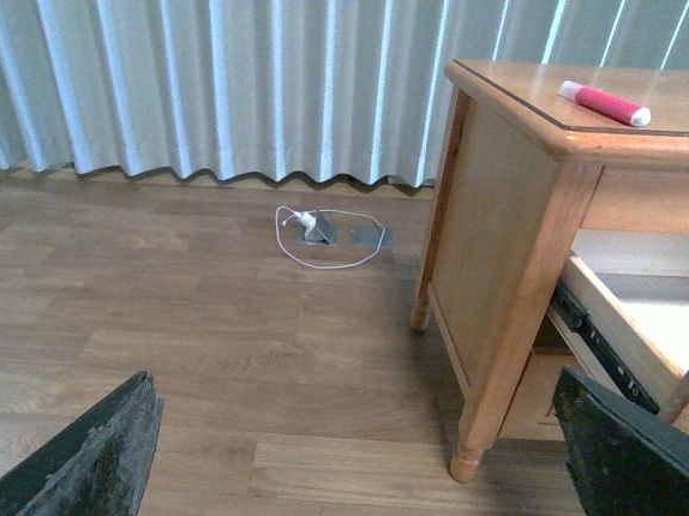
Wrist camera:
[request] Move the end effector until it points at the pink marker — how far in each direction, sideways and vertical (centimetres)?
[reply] In the wrist camera view, aligning the jaws with the pink marker takes a move of 26.3cm to the right and 0.0cm up.
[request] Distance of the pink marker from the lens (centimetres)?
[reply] The estimated depth of the pink marker from the camera is 40.5cm.
